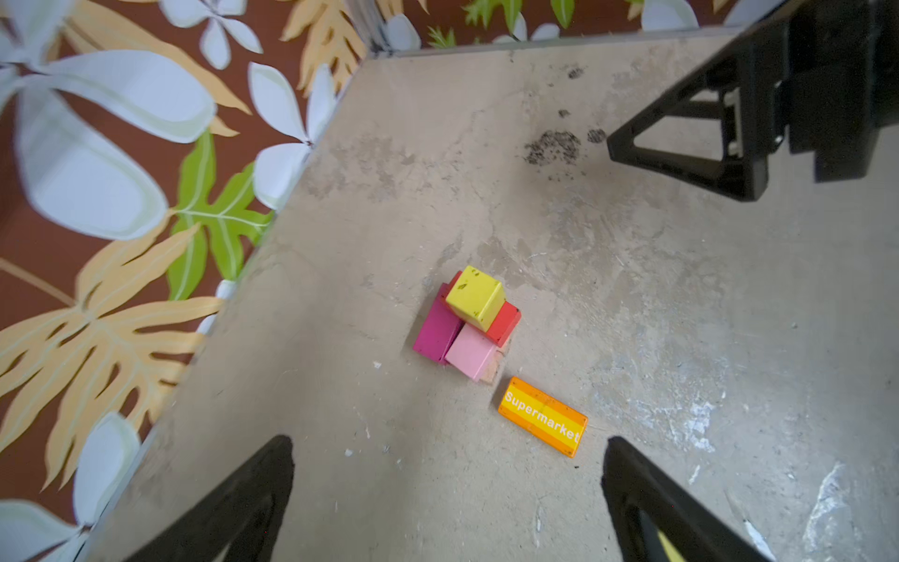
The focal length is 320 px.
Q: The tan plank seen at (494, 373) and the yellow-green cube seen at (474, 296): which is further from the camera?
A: The tan plank.
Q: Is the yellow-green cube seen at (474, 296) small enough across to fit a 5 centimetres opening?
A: Yes.
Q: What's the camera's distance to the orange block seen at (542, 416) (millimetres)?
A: 230 millimetres.
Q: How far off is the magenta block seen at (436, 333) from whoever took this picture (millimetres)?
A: 261 millimetres.
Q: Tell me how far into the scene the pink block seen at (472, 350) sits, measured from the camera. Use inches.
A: 9.7 inches.
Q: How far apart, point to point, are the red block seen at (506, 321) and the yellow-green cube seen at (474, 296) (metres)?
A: 0.035 metres.
